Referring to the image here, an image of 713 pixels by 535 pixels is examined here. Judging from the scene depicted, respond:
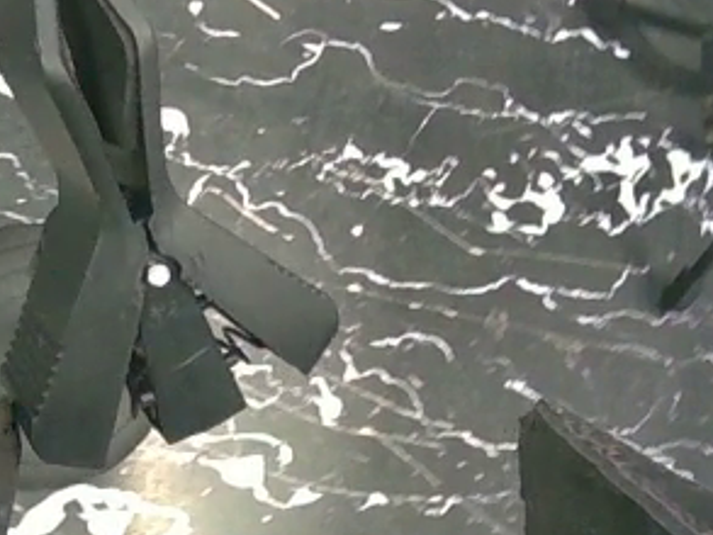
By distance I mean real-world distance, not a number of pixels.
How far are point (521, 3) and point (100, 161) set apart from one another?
1.236ft

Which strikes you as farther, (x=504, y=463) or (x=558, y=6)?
(x=558, y=6)

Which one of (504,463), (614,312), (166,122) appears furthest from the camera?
(614,312)

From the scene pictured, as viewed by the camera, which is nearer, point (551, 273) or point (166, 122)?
point (166, 122)

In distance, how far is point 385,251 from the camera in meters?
0.451

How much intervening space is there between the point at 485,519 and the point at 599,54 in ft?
0.800

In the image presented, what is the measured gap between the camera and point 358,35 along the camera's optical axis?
0.462 metres

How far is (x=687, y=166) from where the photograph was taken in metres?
0.517

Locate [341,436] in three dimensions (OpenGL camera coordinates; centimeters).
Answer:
(-0.7, -7.6, -43.1)

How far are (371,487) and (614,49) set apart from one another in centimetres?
26.0

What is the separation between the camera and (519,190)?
18.90 inches

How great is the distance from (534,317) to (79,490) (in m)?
0.229

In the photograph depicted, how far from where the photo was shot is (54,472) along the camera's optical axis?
385 mm

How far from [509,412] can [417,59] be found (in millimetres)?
176

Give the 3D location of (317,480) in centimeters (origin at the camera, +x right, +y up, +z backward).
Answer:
(-1.8, -9.5, -42.4)

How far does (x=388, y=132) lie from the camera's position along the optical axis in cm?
46.0

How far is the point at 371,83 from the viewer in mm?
460

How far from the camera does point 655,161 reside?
51.0 cm

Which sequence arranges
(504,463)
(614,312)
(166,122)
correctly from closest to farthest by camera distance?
1. (166,122)
2. (504,463)
3. (614,312)

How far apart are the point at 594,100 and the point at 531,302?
0.113 metres

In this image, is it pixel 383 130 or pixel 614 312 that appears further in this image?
pixel 614 312

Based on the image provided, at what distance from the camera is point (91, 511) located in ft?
1.273

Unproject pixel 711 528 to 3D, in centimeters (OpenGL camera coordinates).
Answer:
(3.4, -2.5, -9.5)
